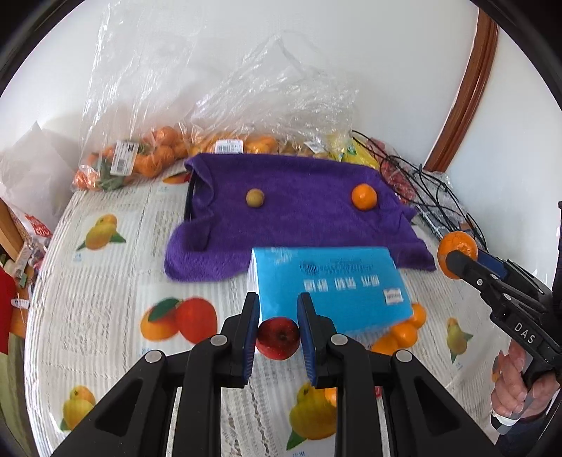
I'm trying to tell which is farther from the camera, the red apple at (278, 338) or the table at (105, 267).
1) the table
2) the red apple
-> 1
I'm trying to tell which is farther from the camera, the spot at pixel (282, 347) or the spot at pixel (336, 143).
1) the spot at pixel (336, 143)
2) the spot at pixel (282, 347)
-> 1
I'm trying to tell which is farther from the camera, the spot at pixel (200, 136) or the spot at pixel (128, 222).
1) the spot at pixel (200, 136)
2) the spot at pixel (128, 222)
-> 1
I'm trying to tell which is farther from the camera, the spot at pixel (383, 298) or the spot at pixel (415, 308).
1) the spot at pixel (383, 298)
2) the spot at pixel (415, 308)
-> 2
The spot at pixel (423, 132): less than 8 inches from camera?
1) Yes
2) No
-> 2
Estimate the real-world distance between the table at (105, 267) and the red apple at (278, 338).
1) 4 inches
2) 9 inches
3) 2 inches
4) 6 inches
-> 2
